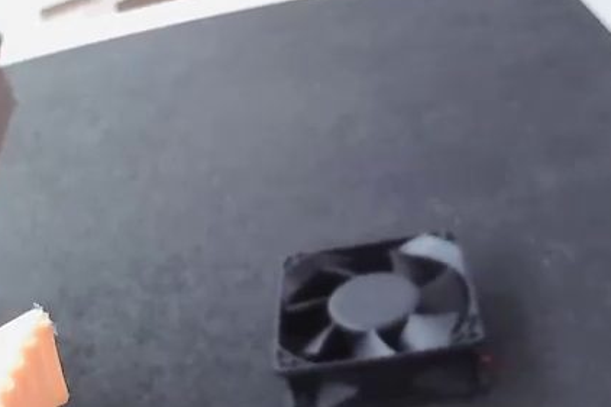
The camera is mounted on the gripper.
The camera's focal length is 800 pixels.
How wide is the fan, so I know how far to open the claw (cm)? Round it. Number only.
9
